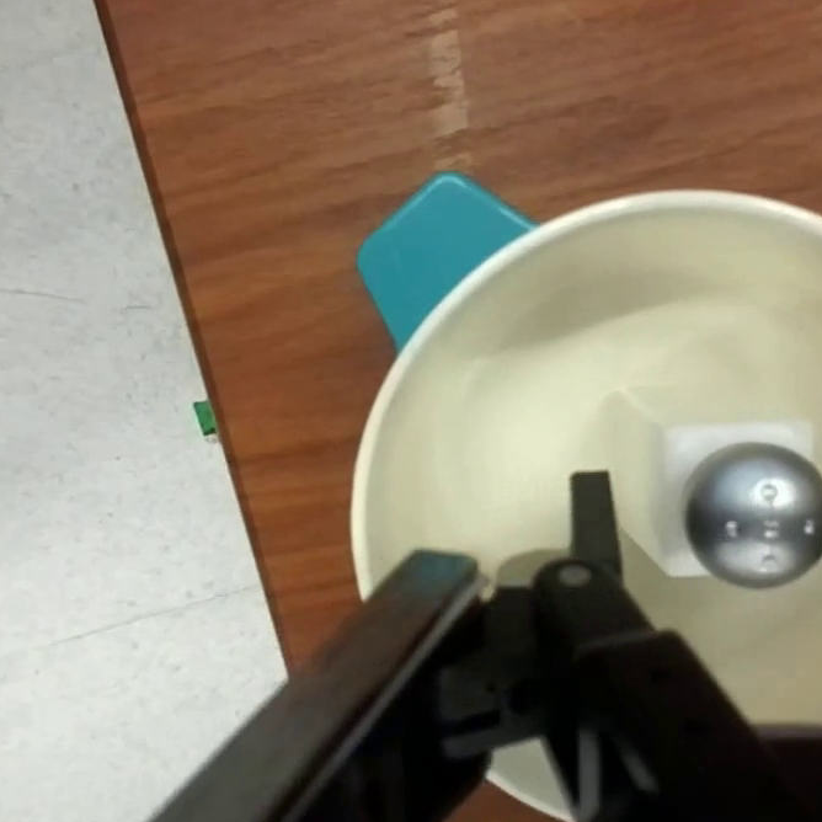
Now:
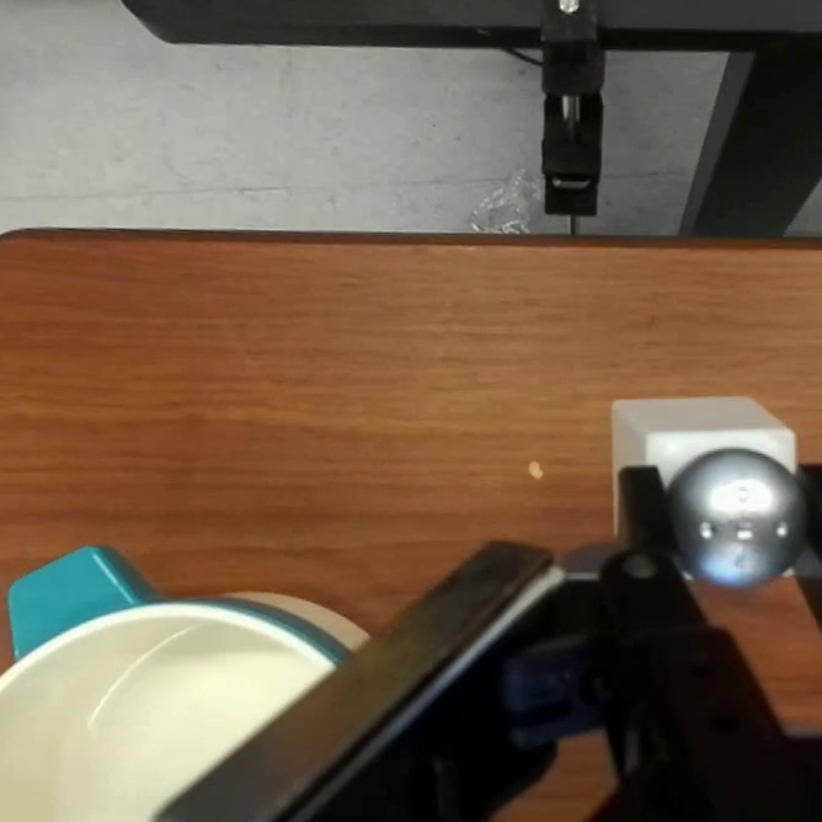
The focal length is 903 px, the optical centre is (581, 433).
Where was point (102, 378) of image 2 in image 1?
[308, 30]
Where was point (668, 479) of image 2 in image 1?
moved
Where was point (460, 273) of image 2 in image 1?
out of view
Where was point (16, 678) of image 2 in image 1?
[414, 359]
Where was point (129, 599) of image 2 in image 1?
[518, 222]
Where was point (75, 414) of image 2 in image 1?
[289, 87]
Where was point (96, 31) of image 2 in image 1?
out of view
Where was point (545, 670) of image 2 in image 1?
on the gripper
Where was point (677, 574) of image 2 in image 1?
on the gripper
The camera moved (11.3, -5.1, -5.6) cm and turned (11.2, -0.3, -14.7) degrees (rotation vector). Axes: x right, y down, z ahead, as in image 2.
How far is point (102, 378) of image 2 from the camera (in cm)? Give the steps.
Same point in image 1: (308, 30)
Lens distortion: small
Without the rotation = (308, 30) rotated by (-11.2, 0.3, 14.7) degrees = (414, 176)
Disparity in x = 414 - 102 = 312 px
Pixels from centre = 414 - 581 = -167 px
Depth = (focal length · move right - pixels from centre · move ahead) / disparity = (903 · 11.3 - (-167) · (-5.6)) / 312 = (10203.9 - 935.2) / 312 = 9268.7 / 312 = 29.7 cm
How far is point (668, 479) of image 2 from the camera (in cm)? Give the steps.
Same point in image 1: it moved, so can't triangulate
Estimated depth ≈ 17.0 cm
